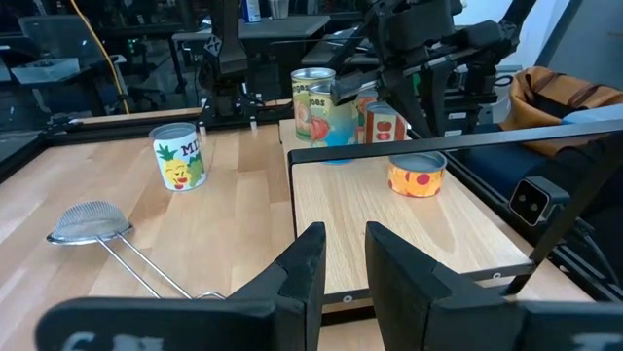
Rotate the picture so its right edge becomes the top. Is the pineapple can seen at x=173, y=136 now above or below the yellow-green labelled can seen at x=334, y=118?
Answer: below
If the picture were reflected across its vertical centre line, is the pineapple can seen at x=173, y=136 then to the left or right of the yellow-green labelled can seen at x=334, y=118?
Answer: right
